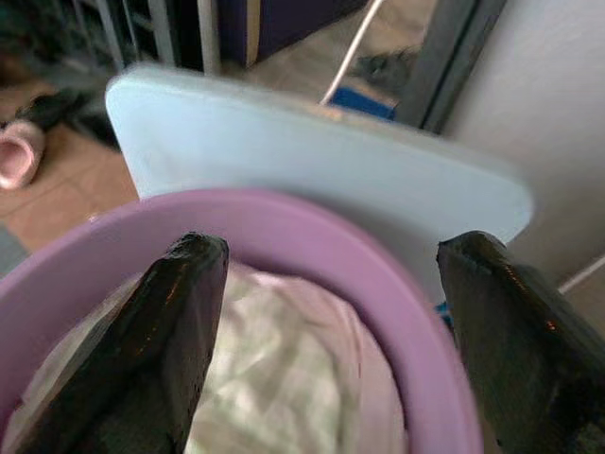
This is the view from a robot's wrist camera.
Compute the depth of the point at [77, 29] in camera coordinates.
Roughly 112.2 centimeters
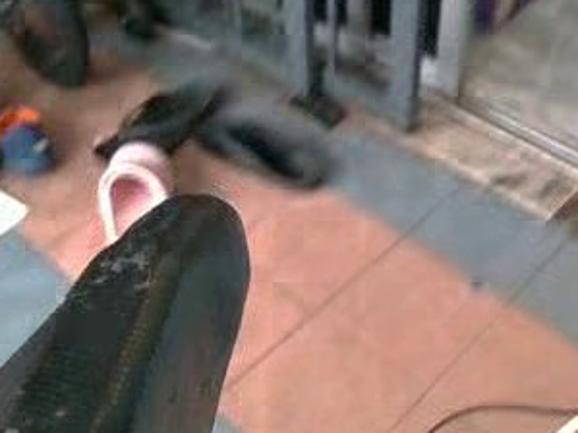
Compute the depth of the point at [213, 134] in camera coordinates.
Roughly 123.5 centimeters
